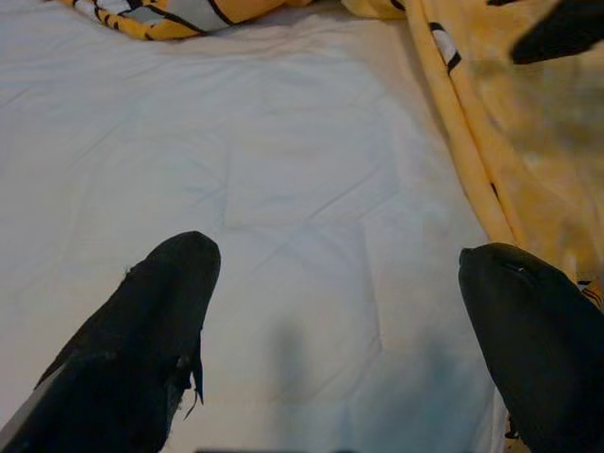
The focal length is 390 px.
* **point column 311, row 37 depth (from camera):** 0.36m.
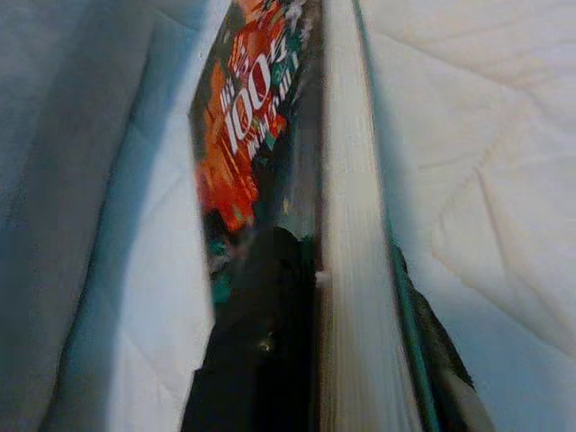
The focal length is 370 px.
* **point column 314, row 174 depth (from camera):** 0.10m.
